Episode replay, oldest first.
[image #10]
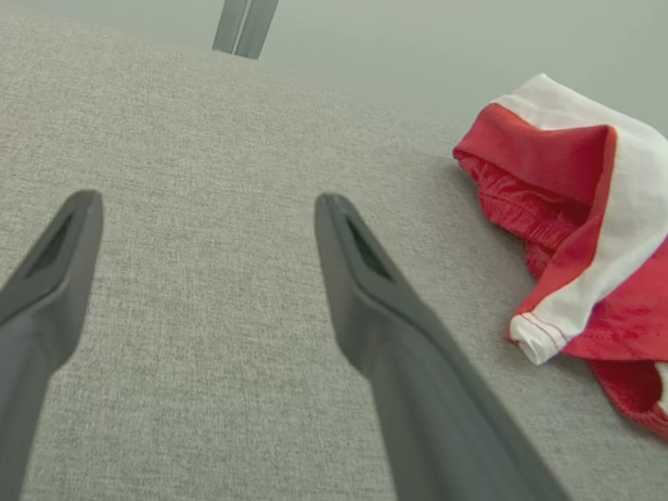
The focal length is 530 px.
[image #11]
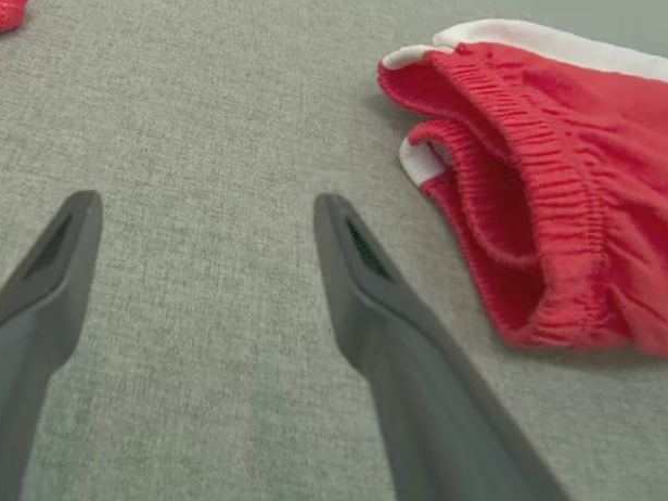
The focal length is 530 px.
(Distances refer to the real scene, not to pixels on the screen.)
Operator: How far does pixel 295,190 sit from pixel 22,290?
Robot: 4.8 inches.
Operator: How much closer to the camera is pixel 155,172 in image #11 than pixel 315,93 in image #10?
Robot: 10.2 inches.
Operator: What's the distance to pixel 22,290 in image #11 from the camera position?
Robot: 2.8 inches.
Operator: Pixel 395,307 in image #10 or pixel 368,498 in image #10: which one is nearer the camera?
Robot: Pixel 395,307 in image #10.
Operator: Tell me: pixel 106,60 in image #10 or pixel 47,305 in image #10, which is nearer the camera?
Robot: Pixel 47,305 in image #10.
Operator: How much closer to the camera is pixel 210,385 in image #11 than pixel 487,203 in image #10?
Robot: 8.0 inches.
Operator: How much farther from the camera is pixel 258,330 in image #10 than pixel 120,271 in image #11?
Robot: 3.2 inches.
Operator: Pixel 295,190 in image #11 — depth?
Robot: 7.3 inches.
